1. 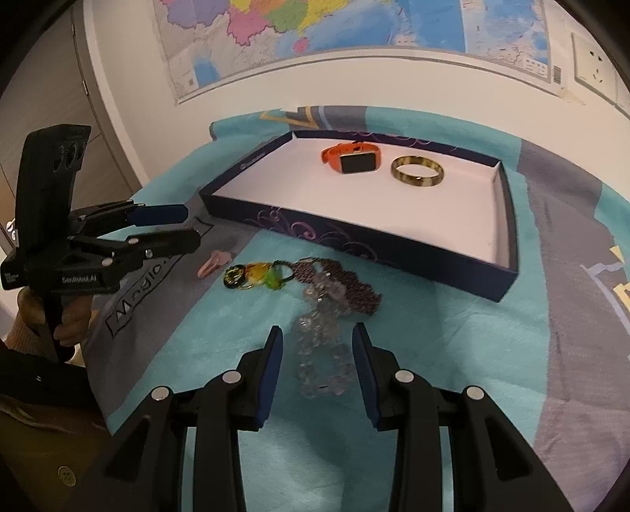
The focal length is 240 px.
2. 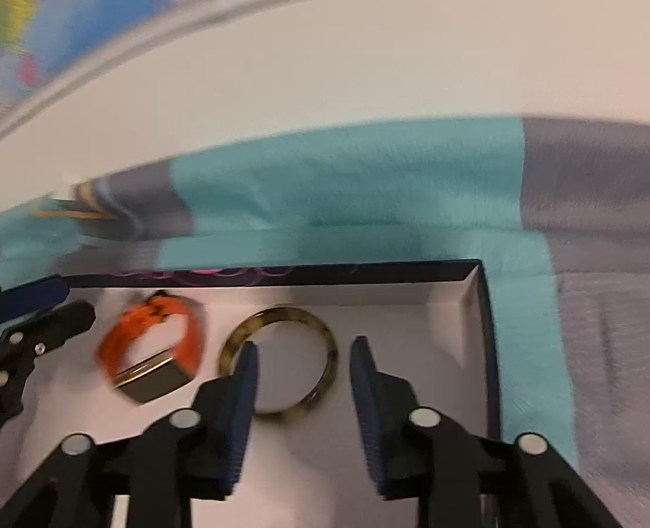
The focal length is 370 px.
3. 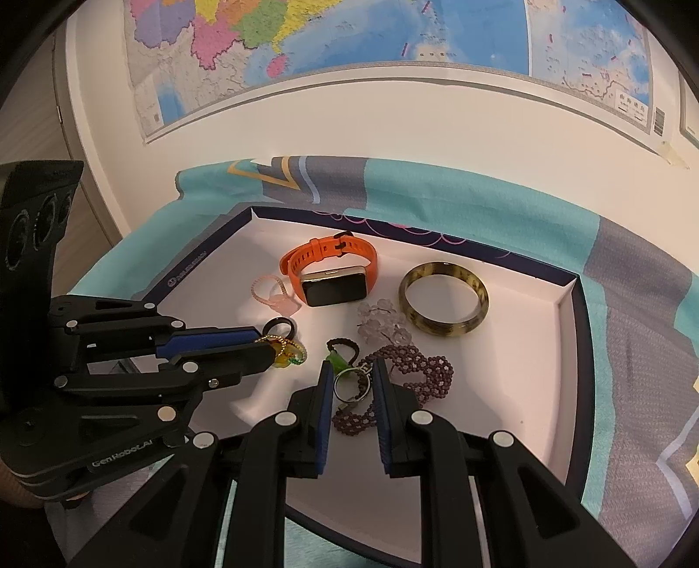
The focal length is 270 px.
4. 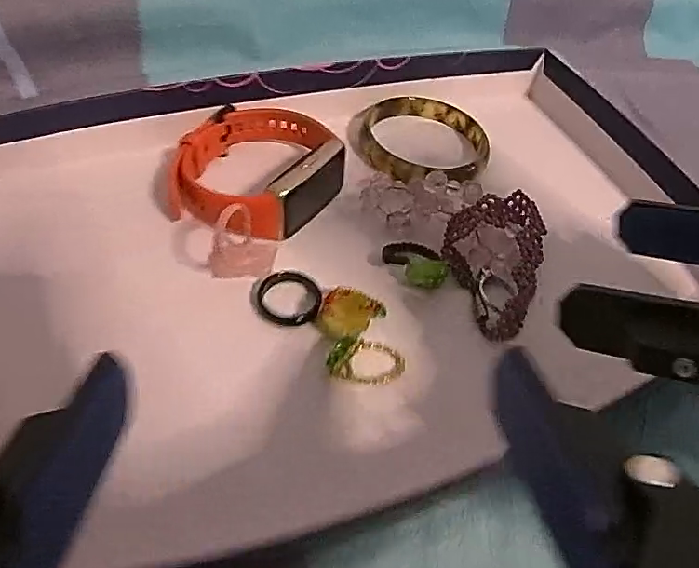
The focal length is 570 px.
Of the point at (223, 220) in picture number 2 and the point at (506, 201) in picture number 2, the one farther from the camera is the point at (223, 220) in picture number 2.
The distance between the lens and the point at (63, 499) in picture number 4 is 7.6 cm.
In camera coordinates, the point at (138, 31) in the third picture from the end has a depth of 18.8 cm.
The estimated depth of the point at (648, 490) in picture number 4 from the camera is 7.0 cm.
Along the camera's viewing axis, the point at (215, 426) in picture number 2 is 7.9 cm out.
